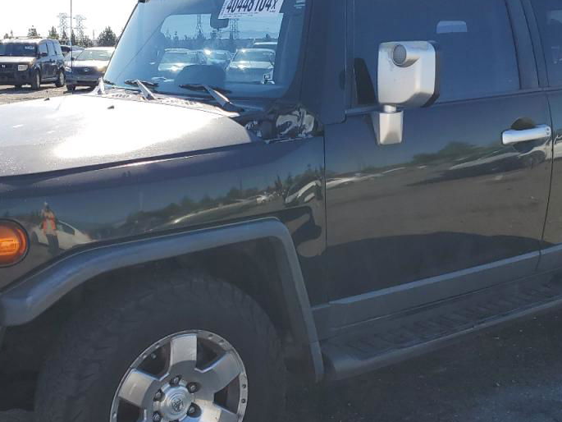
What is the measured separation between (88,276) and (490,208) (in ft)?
6.36

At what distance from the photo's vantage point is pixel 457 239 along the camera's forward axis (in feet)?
12.0

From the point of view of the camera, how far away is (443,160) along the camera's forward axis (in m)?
3.52

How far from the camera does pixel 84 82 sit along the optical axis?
2543cm

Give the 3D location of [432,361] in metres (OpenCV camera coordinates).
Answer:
(0.82, 0.81, 4.52)

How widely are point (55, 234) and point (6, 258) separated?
0.16 meters

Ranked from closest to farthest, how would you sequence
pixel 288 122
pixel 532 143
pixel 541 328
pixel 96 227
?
pixel 96 227
pixel 288 122
pixel 532 143
pixel 541 328

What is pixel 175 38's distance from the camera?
12.9 ft

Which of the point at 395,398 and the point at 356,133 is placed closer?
the point at 356,133

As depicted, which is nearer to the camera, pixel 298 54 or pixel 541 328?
pixel 298 54

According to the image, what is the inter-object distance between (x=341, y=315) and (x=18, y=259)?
1.34m

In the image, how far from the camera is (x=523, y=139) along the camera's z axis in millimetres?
3807

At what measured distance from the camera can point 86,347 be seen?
8.66ft

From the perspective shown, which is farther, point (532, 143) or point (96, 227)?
point (532, 143)

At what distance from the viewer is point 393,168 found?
11.0ft

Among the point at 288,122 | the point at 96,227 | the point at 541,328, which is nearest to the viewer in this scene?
the point at 96,227

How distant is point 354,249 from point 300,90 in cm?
65

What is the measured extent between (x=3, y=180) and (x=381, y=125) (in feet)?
4.70

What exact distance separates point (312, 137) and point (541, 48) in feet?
4.94

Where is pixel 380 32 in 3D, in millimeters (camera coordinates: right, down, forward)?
(409, -735, 3476)

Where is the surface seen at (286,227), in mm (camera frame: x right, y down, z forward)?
(21, 59, 3084)

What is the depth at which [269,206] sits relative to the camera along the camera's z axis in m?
3.03

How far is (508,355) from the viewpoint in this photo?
4639 mm
